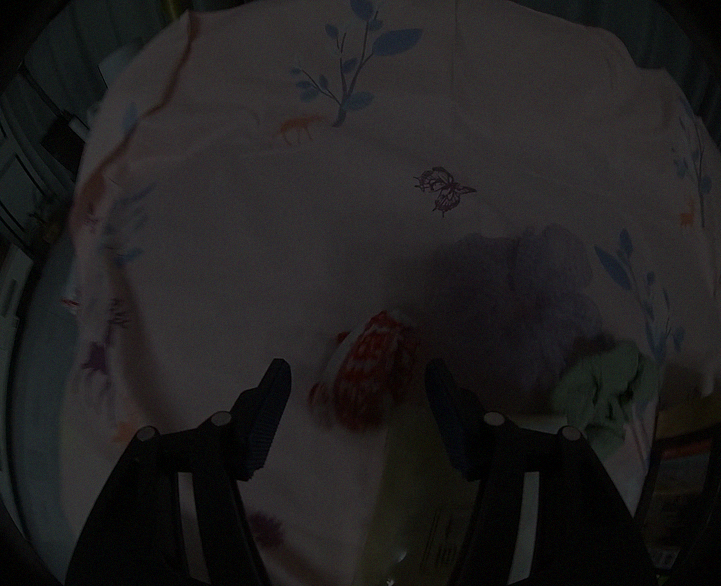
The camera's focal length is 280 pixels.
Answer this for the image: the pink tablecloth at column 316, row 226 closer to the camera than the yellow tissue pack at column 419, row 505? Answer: No
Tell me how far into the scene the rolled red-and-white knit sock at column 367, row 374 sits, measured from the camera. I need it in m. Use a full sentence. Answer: The depth of the rolled red-and-white knit sock at column 367, row 374 is 0.106m.
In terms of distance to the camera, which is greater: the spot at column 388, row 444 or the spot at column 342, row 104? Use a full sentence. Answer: Of the spot at column 388, row 444 and the spot at column 342, row 104, the more remote from the camera is the spot at column 342, row 104.
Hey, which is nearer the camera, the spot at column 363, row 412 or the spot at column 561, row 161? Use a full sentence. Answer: For the spot at column 363, row 412 versus the spot at column 561, row 161, closer to the camera is the spot at column 363, row 412.
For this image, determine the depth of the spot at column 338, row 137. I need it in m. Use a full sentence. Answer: The range from the camera to the spot at column 338, row 137 is 0.251m.
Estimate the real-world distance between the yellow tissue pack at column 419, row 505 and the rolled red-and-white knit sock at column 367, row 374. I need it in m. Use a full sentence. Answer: The Euclidean distance from the yellow tissue pack at column 419, row 505 to the rolled red-and-white knit sock at column 367, row 374 measures 0.060m.
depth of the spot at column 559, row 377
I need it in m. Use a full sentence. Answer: Judging by eye, the spot at column 559, row 377 is 0.119m from the camera.
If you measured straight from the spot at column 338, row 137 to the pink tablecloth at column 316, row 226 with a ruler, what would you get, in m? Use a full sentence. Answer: The straight-line distance between the spot at column 338, row 137 and the pink tablecloth at column 316, row 226 is 0.117m.
